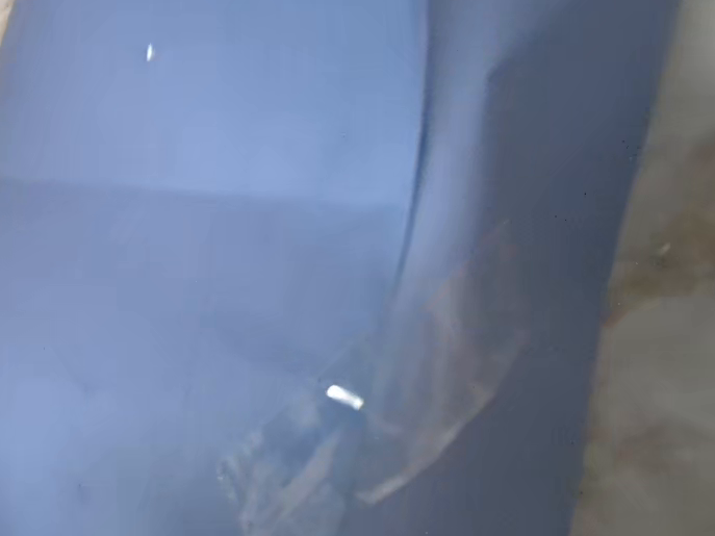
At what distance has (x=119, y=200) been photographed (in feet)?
0.396

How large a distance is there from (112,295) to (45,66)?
0.176 ft

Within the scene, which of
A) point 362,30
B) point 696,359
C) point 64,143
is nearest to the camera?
point 362,30

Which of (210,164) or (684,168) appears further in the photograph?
(684,168)

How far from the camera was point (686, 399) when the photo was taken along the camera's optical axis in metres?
0.153

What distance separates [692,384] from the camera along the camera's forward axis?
0.154 meters

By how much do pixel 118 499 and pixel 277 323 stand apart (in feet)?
0.131

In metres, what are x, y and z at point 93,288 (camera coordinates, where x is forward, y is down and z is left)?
(0.120, 0.003, 0.048)

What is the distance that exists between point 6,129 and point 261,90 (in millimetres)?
68

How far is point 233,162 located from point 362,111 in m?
0.021

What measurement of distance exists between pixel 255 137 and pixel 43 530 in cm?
7.5

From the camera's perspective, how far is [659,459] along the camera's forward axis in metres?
0.153

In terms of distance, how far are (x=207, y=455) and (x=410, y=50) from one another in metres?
0.062

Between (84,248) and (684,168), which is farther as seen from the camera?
(684,168)

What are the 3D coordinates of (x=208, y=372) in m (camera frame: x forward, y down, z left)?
(0.107, 0.015, 0.024)

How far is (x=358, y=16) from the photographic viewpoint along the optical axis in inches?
4.13

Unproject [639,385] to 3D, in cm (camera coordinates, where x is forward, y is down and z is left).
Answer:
(15.7, 2.2, -5.2)

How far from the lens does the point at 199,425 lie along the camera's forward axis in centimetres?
10.6

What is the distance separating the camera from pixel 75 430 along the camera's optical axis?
11.6cm

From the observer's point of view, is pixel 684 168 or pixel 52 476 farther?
pixel 684 168

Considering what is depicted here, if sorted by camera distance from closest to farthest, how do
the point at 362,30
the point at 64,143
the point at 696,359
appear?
the point at 362,30
the point at 64,143
the point at 696,359

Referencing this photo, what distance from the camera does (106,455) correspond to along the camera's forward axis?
11.2 centimetres

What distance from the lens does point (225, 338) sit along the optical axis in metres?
0.107
